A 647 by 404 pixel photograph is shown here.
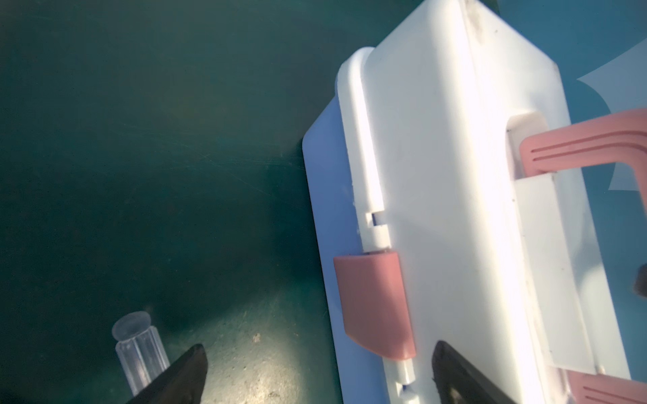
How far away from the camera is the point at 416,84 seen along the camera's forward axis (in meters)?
0.10

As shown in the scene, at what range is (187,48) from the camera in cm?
15.4

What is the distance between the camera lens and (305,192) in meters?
0.18

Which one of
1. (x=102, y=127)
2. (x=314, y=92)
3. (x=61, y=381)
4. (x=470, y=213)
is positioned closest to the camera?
(x=470, y=213)

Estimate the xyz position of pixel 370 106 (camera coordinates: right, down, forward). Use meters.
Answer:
(0.026, -0.052, 0.115)

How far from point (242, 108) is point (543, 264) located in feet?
0.67

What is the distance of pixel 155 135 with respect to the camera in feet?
0.45

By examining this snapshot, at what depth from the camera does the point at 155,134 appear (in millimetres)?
138

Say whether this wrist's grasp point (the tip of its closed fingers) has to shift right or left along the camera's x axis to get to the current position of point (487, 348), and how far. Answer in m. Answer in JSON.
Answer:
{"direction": "right", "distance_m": 0.064}

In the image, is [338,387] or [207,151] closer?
[207,151]

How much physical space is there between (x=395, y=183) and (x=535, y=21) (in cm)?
62.5

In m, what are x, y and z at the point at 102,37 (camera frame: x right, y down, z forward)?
(-0.126, -0.098, 0.132)

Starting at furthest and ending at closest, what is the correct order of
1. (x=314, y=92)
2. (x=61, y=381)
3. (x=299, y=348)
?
1. (x=314, y=92)
2. (x=299, y=348)
3. (x=61, y=381)

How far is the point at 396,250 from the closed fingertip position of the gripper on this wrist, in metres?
0.06

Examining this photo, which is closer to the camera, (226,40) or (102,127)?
(102,127)

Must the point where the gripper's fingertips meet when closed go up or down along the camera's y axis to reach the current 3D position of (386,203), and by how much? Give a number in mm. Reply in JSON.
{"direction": "up", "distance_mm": 57}

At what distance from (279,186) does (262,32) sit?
121 mm

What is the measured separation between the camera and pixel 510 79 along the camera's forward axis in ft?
0.36

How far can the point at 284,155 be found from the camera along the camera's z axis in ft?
0.59

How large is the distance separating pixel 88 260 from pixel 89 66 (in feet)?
0.33

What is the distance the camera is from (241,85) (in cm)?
16.9

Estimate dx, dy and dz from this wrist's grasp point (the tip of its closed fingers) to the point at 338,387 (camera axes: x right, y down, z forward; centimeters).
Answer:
(1.6, 7.3, 8.1)

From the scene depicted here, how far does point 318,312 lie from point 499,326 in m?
0.12

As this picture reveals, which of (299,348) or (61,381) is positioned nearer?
(61,381)

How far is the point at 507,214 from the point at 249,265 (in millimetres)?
142

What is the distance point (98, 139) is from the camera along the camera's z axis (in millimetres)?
125

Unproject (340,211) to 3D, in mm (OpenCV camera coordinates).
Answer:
(13, -3, 144)
